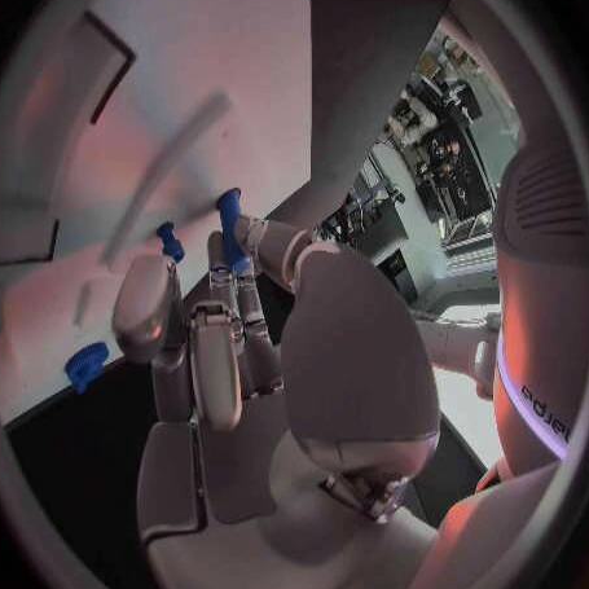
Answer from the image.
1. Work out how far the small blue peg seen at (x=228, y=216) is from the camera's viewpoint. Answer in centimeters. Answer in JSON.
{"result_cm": 11.6}
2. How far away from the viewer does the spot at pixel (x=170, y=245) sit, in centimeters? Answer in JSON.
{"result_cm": 9.1}
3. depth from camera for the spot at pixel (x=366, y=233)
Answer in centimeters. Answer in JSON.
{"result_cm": 142.5}
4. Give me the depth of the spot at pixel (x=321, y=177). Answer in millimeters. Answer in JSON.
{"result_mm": 246}
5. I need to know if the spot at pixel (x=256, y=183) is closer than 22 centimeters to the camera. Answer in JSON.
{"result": true}
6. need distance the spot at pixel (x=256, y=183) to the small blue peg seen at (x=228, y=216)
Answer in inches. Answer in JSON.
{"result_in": 1.8}
